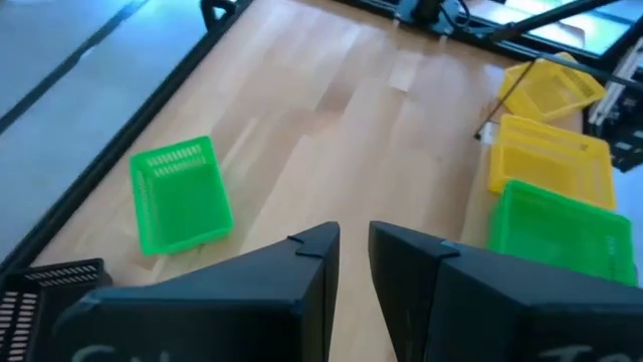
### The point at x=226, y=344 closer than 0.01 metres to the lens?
nope

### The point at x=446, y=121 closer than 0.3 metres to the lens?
nope

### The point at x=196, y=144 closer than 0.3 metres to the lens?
nope

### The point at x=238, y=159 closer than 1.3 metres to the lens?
yep

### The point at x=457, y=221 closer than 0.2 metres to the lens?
nope

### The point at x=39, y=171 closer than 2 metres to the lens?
yep

